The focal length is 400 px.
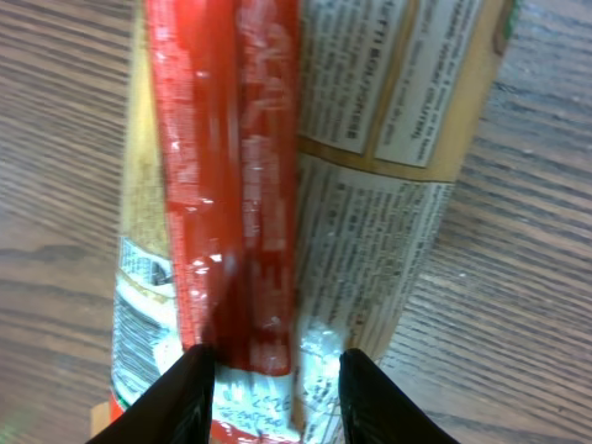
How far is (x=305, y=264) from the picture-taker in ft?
0.28

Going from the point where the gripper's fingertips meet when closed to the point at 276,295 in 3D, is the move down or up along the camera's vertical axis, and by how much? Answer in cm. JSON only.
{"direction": "up", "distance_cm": 1.9}

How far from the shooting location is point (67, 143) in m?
0.13

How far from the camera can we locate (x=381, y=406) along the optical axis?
0.214 ft

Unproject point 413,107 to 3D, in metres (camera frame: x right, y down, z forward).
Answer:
(0.022, -0.021, 0.076)

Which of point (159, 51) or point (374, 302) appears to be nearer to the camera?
point (159, 51)

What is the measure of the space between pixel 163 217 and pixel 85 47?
0.07 m

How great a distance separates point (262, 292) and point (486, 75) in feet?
0.20

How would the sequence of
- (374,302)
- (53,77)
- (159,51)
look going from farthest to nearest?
(53,77) → (374,302) → (159,51)

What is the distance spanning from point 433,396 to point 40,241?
0.15m

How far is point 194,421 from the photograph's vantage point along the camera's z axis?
0.08 metres

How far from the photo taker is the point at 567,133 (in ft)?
0.33

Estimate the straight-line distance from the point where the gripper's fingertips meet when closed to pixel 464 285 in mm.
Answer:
60

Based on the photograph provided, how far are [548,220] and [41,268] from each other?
0.18 metres

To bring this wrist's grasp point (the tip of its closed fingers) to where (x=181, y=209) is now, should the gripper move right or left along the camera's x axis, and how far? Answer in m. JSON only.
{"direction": "left", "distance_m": 0.019}

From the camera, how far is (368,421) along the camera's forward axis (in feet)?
0.23

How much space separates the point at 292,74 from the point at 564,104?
0.230ft

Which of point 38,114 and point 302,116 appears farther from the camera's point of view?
point 38,114

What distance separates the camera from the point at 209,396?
92mm

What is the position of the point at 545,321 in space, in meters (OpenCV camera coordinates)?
(0.070, 0.028, 0.115)

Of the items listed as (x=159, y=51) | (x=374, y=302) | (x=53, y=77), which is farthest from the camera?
(x=53, y=77)

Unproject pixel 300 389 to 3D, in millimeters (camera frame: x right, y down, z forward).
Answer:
(1, 41, 97)

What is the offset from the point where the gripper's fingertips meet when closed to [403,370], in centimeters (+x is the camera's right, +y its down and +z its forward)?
(3.9, 1.3, 3.6)

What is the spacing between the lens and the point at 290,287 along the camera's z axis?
86mm

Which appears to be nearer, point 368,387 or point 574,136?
point 368,387

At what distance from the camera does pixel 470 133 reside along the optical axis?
85 mm

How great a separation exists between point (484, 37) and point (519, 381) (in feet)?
0.33
